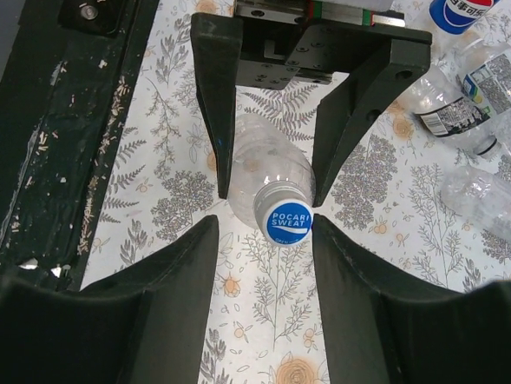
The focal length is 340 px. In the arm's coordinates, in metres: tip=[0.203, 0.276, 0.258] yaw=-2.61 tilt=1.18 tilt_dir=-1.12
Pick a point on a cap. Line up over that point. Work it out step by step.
Cap: pixel (284, 214)
Spot straight below the gripper: (226, 260)
Offset right in the image ≈ 0.015 m
Offset up in the image ≈ 0.010 m
Image right, in the arm's axes = (cos(yaw), sin(yaw)) = (cos(-2.61), sin(-2.61)) = (-0.862, -0.507)
Image up, in the arm's axes = (-sin(yaw), cos(yaw)) = (0.507, -0.862)
Move = offset right × image right + offset up × image up = 0.015 × (-0.862, -0.507) + 0.010 × (0.507, -0.862) = (-0.008, -0.016) m
Target = tip + move = (0.203, 0.276) + (-0.008, -0.016) = (0.195, 0.260) m
Length of the move = √((-0.008)² + (-0.016)²) = 0.018 m
Lined up before moving (within 0.02 m)? 0.018 < 0.02, so yes
